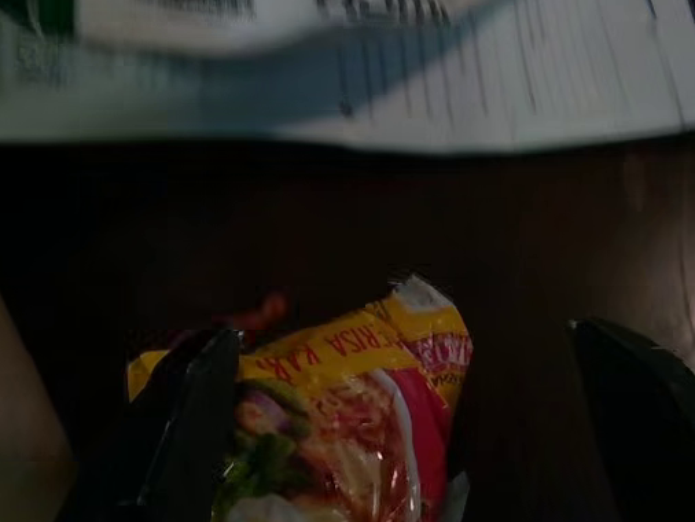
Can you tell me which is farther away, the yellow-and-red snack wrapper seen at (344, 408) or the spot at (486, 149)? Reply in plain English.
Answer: The spot at (486, 149) sits farther back.
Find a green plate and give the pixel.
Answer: I can't see the green plate here.
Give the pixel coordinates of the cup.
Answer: No cup in view, so I can't say.
